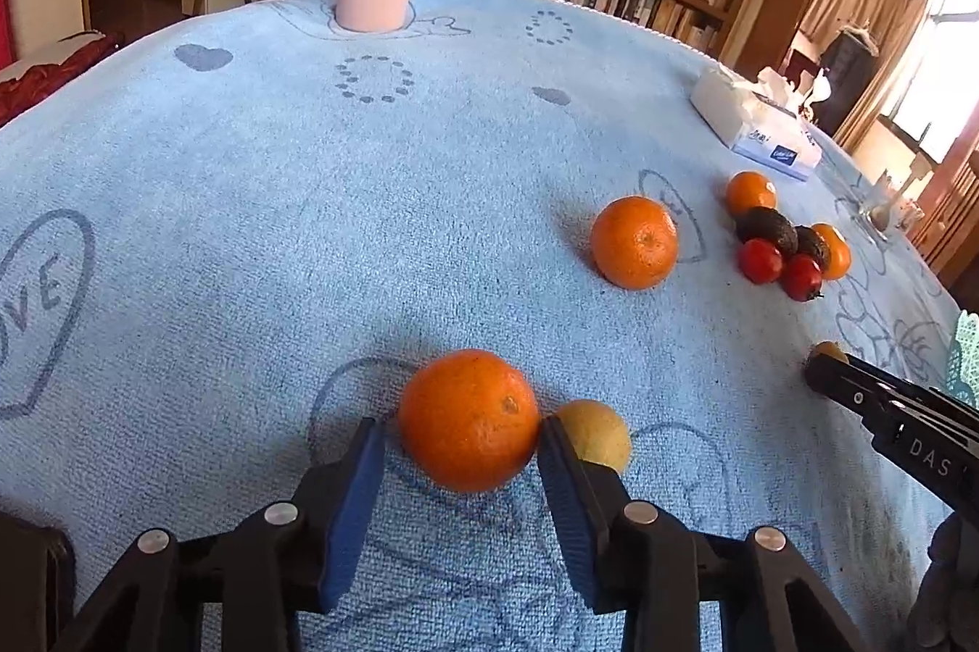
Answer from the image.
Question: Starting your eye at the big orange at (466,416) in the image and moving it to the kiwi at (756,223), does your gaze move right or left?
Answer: Right.

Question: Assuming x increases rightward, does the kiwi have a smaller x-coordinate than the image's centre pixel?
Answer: No.

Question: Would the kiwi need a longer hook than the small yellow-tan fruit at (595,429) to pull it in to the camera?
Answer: Yes.

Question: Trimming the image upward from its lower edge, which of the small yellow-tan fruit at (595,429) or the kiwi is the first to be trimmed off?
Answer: The small yellow-tan fruit.

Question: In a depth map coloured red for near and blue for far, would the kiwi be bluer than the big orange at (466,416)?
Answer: Yes.

